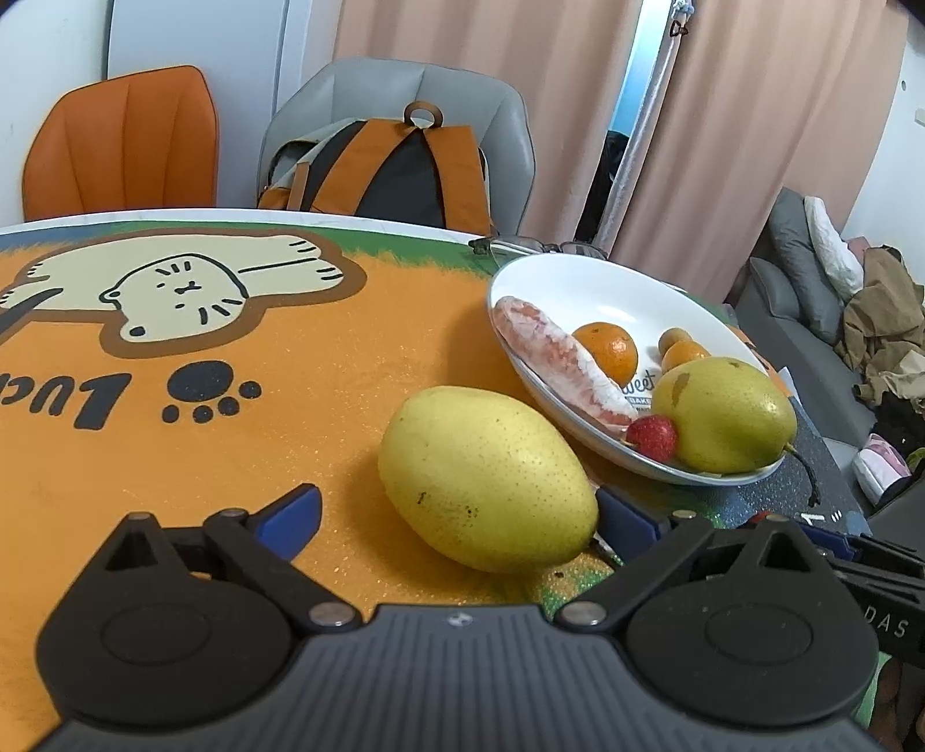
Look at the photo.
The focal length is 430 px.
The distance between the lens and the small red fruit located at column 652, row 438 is 18.6 cm.
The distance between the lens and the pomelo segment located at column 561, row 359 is 18.2 cm.
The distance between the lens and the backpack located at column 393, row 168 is 57.2 cm.
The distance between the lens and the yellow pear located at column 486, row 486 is 12.4 cm.
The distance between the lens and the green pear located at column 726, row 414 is 17.0 cm.
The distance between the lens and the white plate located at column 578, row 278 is 29.9 cm.
